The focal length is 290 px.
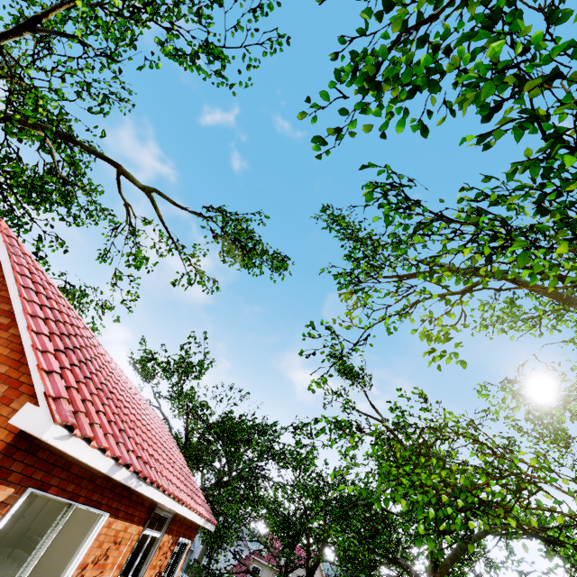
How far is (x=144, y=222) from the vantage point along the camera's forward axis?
12.6 meters

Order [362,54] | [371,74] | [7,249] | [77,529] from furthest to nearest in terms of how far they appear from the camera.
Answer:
[77,529] → [7,249] → [362,54] → [371,74]

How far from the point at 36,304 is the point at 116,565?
285 inches

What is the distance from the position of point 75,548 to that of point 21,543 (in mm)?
3217

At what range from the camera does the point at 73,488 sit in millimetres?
5500

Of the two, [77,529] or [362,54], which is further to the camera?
[77,529]

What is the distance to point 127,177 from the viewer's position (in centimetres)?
1091

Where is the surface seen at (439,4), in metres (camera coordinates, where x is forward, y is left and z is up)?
(2.73, -1.43, 2.69)

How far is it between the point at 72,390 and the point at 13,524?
7.96 metres

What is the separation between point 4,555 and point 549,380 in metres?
16.4

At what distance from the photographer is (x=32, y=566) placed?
16.5 ft

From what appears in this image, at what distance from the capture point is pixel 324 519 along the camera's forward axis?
20141 mm

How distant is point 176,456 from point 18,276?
10537 mm

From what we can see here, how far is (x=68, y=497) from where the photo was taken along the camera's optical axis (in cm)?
545

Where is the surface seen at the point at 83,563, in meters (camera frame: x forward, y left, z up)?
(6.32, 4.49, -6.01)

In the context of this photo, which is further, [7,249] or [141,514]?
[141,514]

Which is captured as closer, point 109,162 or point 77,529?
point 77,529

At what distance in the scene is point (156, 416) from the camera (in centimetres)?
1430

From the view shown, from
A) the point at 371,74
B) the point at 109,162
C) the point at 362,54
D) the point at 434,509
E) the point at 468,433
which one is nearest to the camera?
the point at 371,74

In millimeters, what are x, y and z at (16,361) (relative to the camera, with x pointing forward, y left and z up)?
(5004, 4715, -1274)

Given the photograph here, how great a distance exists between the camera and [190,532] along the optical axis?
12.5 meters

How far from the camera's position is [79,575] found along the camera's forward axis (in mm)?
6305

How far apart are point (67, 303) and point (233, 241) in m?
6.13
